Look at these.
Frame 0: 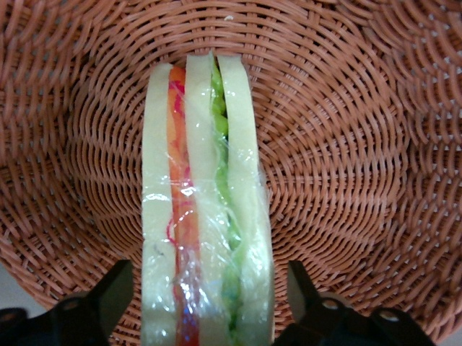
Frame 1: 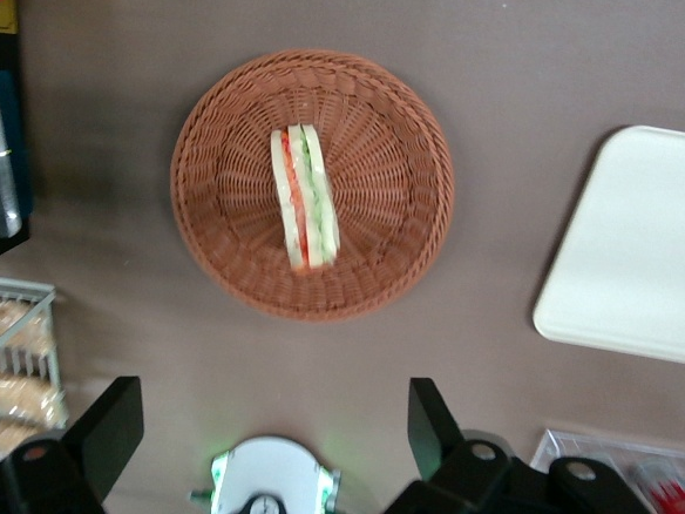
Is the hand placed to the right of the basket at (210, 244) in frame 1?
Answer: Yes
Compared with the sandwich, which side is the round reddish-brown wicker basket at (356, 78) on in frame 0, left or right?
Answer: Right
